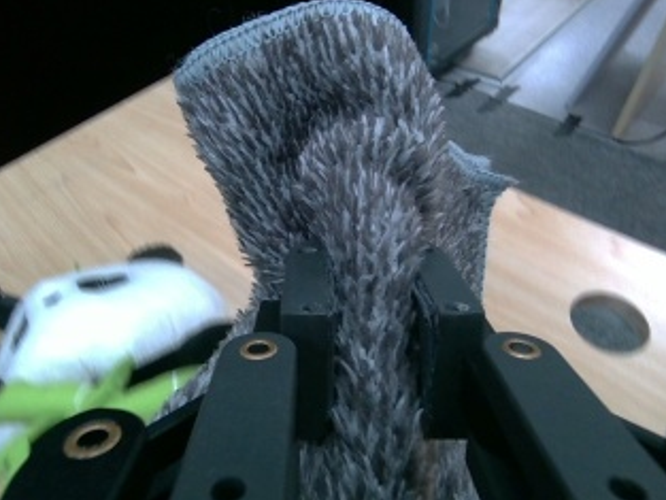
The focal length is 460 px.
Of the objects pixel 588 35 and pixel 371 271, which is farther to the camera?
pixel 588 35

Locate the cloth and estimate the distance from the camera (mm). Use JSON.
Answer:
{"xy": [354, 186], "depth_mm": 91}

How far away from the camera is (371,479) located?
0.078 m

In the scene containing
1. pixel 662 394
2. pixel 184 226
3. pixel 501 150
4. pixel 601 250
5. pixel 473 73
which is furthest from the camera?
pixel 473 73

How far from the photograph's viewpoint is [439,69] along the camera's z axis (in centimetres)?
168.9

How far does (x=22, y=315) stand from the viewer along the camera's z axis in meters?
0.250

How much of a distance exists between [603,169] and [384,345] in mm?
1522

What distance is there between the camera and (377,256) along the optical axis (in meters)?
0.086

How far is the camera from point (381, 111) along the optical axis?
3.70 inches

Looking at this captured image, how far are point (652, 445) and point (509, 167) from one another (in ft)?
4.747

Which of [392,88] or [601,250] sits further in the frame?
[601,250]

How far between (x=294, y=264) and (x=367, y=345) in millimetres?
21

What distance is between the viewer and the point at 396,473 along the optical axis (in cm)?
7.9

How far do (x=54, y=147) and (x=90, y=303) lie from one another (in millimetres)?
360

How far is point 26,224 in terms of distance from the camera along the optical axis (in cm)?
42.5

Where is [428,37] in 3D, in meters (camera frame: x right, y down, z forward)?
(0.314, -0.701, 1.519)

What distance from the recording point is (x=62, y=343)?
208mm

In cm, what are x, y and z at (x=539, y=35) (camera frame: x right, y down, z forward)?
(84.3, -88.0, 189.3)
